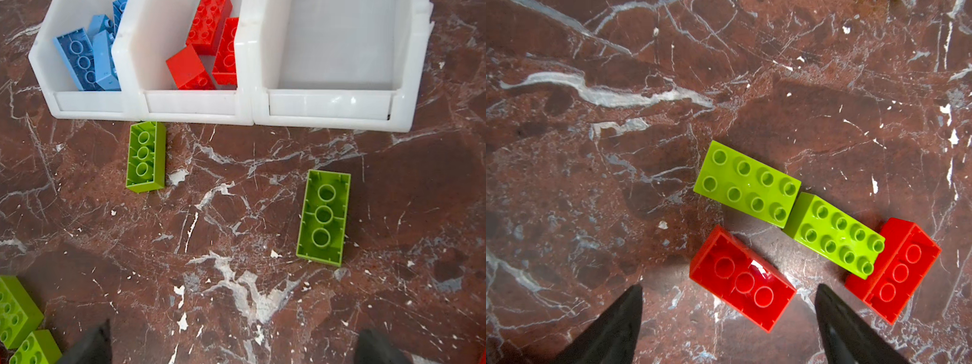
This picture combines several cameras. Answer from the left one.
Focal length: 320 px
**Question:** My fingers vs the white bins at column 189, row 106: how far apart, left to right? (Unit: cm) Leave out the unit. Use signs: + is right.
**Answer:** -3.2

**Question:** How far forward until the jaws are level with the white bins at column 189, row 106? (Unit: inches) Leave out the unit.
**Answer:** 8.7

